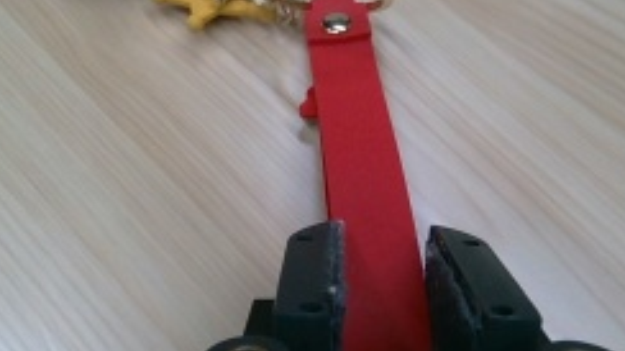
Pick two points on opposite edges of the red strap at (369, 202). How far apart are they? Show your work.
Physical size: about 1.5 cm
Edges: (328, 209), (407, 197)
Size in the image = sqrt((407 - 328)^2 + (209 - 197)^2) = 80 px
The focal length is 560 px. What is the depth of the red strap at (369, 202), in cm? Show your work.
Distance from the camera = focal length * physical size / size in the image = 560 * 1.5 / 80 = 10.5 cm
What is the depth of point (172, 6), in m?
0.151
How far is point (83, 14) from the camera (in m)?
0.149
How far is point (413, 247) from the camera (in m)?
0.099
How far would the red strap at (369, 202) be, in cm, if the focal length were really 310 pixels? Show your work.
Distance from the camera = focal length * physical size / size in the image = 310 * 1.5 / 80 = 5.8 cm
